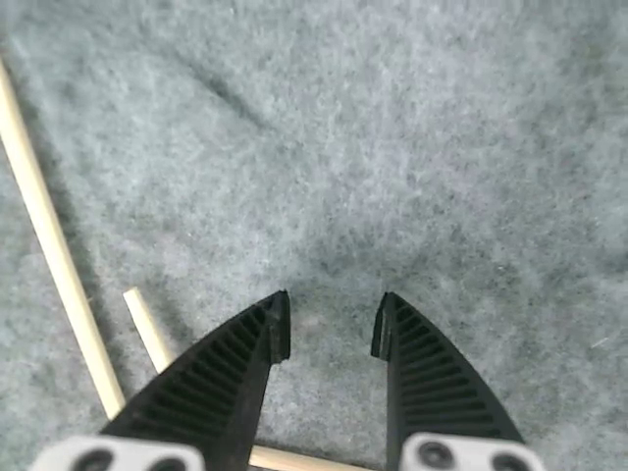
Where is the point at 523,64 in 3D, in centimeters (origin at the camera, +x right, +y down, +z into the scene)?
(5.6, -4.4, 11.8)

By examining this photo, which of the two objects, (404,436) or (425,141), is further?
(425,141)

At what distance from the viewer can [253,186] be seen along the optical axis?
122 millimetres

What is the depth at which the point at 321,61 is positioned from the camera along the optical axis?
11.6cm

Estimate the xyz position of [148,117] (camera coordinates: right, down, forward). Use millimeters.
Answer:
(-42, -30, 118)

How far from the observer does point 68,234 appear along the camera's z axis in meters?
0.12

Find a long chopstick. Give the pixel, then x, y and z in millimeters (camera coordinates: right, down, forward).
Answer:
[54,250], at (-69, 5, 120)

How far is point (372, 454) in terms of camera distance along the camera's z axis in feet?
0.46

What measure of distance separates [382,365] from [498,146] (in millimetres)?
71

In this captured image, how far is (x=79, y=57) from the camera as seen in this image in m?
0.12

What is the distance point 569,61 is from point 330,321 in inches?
3.77

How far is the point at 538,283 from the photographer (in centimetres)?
13.0

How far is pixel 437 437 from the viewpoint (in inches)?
2.85

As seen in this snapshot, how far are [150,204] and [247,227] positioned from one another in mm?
27

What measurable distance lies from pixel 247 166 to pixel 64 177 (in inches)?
1.94

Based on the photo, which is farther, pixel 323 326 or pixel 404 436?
pixel 323 326

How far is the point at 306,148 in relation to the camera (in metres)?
0.12
